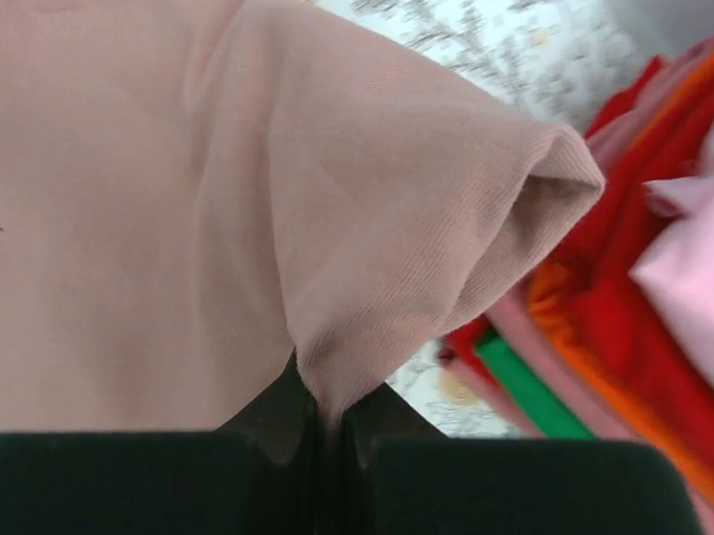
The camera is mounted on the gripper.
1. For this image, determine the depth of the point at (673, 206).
Roughly 19.2 cm.
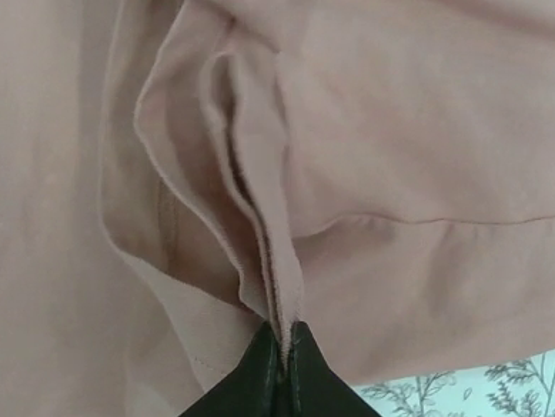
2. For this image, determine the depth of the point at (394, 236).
Roughly 24.1 cm.
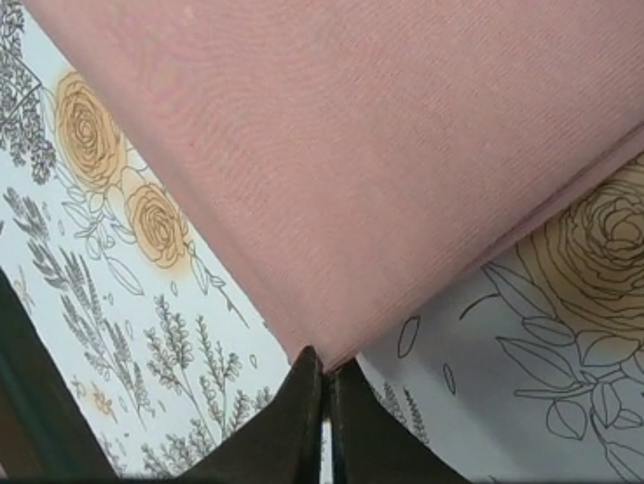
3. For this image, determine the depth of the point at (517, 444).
Roughly 14.7 cm.
